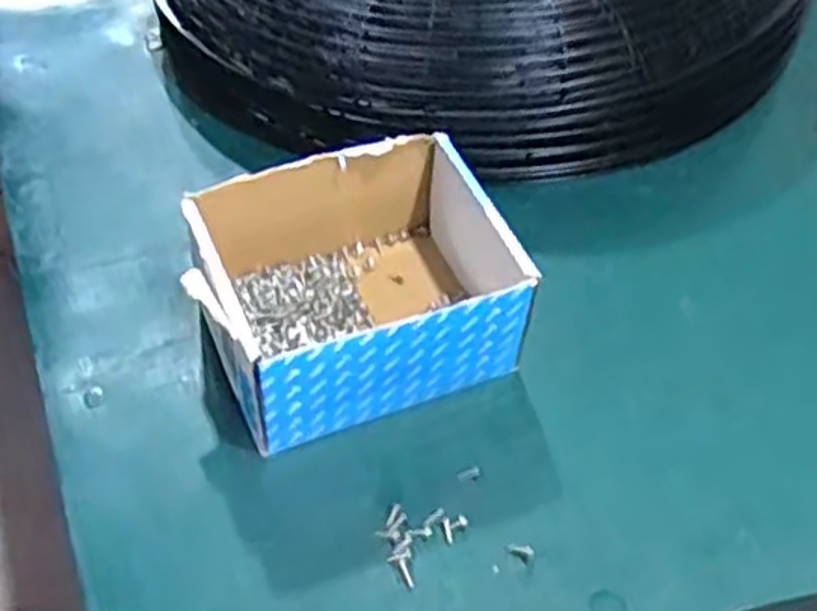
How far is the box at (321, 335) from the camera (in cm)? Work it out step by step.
Endpoints: (212, 346), (520, 242)
True size ~ 15.4 cm
Apparent size = sqrt((520 - 212)**2 + (346 - 242)**2) = 325 px
Focal length ~ 940 px
Distance from the camera = focal length * true size / apparent size = 940 * 15.4 / 325 = 44.5 cm
